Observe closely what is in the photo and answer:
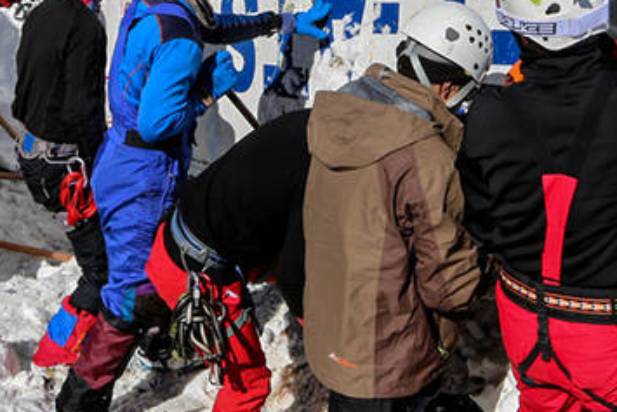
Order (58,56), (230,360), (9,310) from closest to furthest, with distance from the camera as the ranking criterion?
(230,360) → (58,56) → (9,310)

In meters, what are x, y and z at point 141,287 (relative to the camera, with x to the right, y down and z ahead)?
(-0.71, 0.35, 3.57)

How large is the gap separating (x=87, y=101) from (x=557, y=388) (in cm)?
258

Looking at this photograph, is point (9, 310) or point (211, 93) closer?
point (211, 93)

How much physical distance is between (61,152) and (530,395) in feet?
8.50

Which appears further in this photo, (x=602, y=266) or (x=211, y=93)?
(x=211, y=93)

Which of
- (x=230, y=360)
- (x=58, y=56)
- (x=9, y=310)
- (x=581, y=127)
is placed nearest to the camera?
(x=581, y=127)

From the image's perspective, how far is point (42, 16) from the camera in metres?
3.84

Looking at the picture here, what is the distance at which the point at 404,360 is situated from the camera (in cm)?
262

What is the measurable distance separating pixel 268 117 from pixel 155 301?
2.06 m

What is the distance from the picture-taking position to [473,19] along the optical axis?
8.61 feet

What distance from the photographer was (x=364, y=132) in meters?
2.43

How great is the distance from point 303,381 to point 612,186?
2256 millimetres

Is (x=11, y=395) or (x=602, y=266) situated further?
(x=11, y=395)

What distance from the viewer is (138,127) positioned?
11.5 ft

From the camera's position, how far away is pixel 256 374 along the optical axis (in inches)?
132

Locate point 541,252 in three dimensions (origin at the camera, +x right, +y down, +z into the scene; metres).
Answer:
(0.71, 0.14, 2.43)

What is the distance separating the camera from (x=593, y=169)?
226 cm

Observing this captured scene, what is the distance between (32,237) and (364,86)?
4.31 meters

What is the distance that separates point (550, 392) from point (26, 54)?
2.80m

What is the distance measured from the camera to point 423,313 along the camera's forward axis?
2647mm

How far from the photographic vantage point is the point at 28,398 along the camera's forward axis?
4.01 meters

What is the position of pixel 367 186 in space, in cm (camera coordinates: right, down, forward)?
(18, -6, 246)
